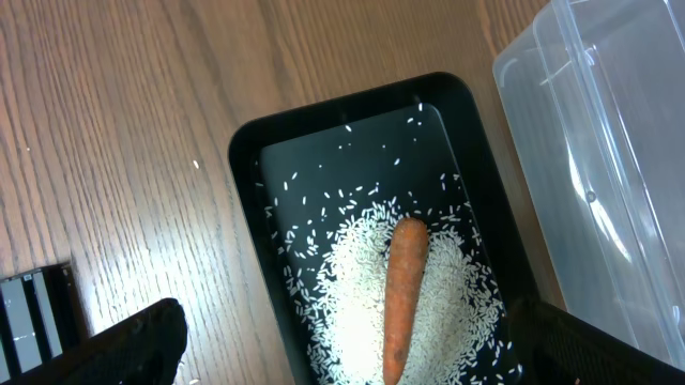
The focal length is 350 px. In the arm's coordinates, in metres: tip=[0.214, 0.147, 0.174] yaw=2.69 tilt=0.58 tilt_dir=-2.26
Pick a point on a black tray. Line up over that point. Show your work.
Black tray: at (298, 139)
Going straight down, the gripper lands at: (307, 260)
Gap right in the image ≈ -0.009 m
Gap up in the image ≈ 0.097 m
Image right, in the arm's axes = (cos(yaw), sin(yaw)) = (cos(2.69), sin(2.69)) = (-0.900, 0.436)
Image up, in the arm's axes = (-sin(yaw), cos(yaw)) = (-0.436, -0.900)
Move = gap right * image right + gap up * image up = -0.009 * (-0.900, 0.436) + 0.097 * (-0.436, -0.900) = (-0.034, -0.091) m
Target = tip + move = (0.214, 0.147) + (-0.034, -0.091) = (0.180, 0.056) m
Length of the move = sqrt((-0.034)^2 + (-0.091)^2) = 0.097 m
Lined up before the move (within 0.02 m)? 0.097 >= 0.02, so no
